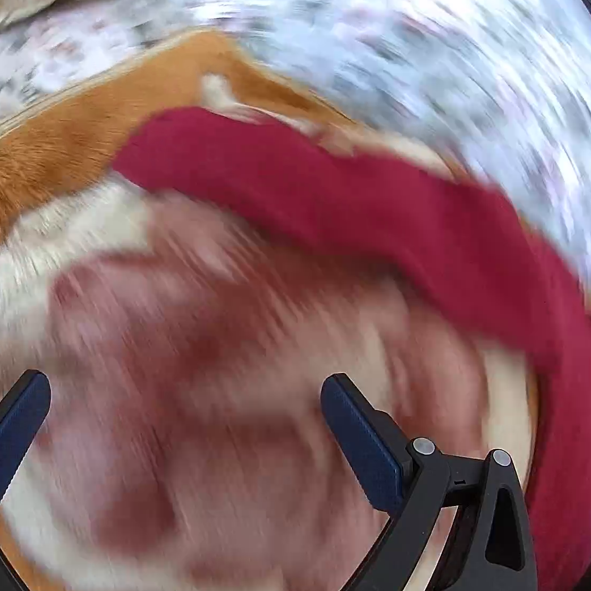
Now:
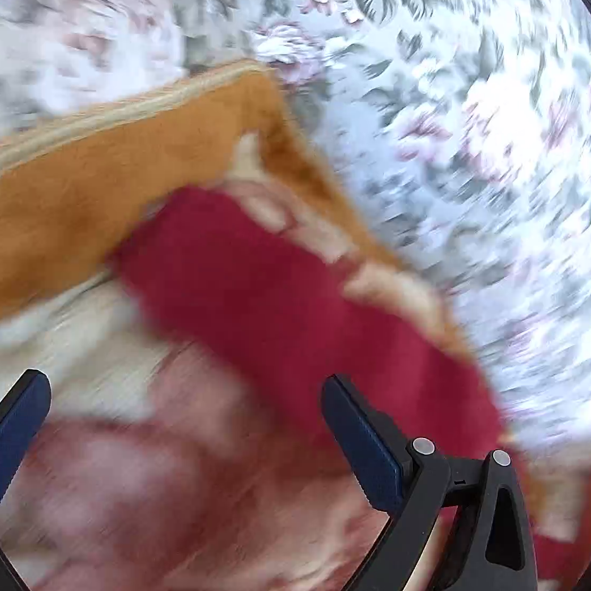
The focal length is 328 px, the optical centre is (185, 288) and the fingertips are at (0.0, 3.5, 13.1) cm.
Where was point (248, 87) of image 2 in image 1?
[196, 44]
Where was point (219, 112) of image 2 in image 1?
[175, 64]
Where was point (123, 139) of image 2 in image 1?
[101, 94]
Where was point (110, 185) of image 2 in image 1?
[98, 121]
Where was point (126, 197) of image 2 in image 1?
[112, 126]
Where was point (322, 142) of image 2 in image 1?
[280, 63]
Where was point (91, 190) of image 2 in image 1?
[85, 126]
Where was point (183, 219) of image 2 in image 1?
[161, 130]
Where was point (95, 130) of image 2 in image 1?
[80, 94]
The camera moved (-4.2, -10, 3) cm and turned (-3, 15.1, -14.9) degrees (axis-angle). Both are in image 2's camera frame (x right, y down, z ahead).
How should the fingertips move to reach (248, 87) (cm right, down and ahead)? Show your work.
Match in image 1: (196, 44)
Lens distortion: too large to triangulate
Depth by eye ~ 22.9 cm
Right of the camera ~ 5.1 cm
Down from the camera ~ -16.4 cm
Offset = (right, down, depth) - fingertips = (5.1, -16.4, 22.9) - (0.0, 3.5, 13.1) = (5.1, -19.9, 9.8) cm
Would closing now pinch that exact spot? no
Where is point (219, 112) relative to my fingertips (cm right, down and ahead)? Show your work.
Match in image 1: (175, 64)
Lens distortion: too large to triangulate
Depth by eye ~ 20.7 cm
Right of the camera ~ 2.4 cm
Down from the camera ~ -12.4 cm
Offset = (right, down, depth) - fingertips = (2.4, -12.4, 20.7) - (0.0, 3.5, 13.1) = (2.4, -15.9, 7.6) cm
Would closing now pinch that exact spot? no
